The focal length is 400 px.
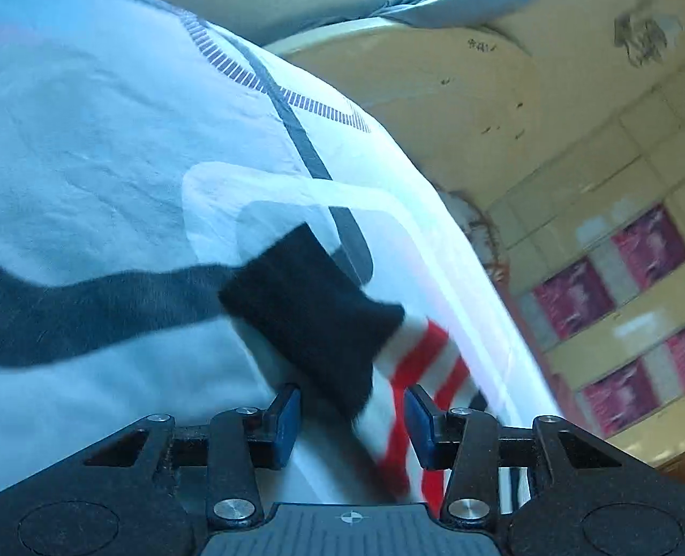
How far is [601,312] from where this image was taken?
215.5cm

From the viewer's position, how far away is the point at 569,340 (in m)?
2.269

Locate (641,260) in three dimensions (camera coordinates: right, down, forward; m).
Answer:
(1.847, -0.136, 1.997)

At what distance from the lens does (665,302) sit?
191.4 cm

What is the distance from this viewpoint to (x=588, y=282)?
2.193 m

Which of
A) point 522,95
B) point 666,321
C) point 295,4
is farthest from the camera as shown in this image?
point 666,321

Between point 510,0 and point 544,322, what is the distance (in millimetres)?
2130

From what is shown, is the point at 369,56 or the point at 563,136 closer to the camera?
the point at 369,56

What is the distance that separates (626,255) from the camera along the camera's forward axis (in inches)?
80.77

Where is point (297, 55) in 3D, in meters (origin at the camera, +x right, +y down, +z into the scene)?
(-0.082, -0.401, 0.645)

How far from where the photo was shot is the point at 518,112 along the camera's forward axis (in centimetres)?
129.0

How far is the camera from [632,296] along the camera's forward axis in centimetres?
203.7

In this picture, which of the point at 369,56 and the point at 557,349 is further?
the point at 557,349

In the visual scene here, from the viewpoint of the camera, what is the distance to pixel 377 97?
0.880 meters

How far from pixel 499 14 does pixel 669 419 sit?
263.6 cm

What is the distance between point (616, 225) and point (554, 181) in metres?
0.495

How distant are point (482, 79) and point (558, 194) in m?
1.602

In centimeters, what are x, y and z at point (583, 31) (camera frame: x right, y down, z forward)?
(85.2, -90.4, 105.2)

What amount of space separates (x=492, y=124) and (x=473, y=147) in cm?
13.5

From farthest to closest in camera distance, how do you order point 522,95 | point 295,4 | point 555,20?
point 522,95 > point 555,20 > point 295,4

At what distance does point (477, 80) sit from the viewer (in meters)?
0.986

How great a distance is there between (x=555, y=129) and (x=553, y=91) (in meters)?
0.488

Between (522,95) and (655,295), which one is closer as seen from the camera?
(522,95)
